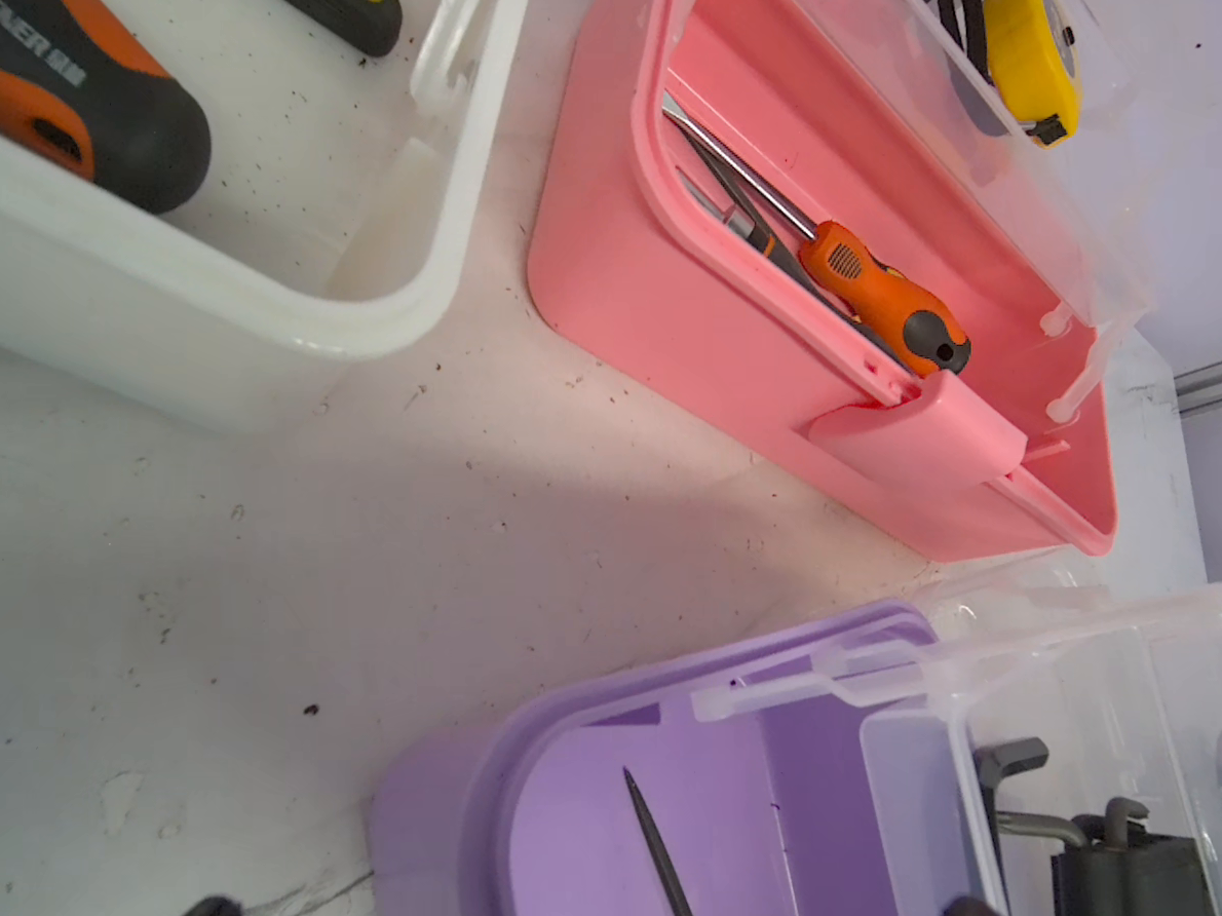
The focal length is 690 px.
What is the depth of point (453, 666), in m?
0.185
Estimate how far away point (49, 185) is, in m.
0.088
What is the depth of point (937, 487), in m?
0.262
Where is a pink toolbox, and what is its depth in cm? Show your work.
Pixel: (781, 34)
Edge pixels: (748, 445), (973, 76)
Size in the image = √((973 − 748)² + (445 − 76)²) = 432 px
Physical size ≈ 15.5 cm
Depth = focal length × physical size / size in the image = 690 × 15.5 / 432 = 24.8 cm
